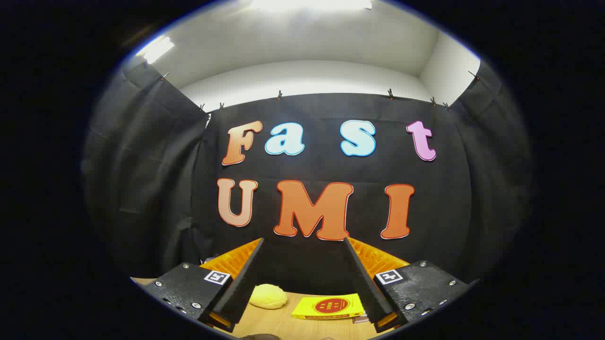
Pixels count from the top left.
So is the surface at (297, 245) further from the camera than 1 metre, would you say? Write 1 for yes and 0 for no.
0
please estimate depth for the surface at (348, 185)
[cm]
71.4 centimetres
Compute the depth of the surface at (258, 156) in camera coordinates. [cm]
88.8 centimetres
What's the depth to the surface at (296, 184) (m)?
0.775 metres
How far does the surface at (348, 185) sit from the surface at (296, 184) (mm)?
258 millimetres
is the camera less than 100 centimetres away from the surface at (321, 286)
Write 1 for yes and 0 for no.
1
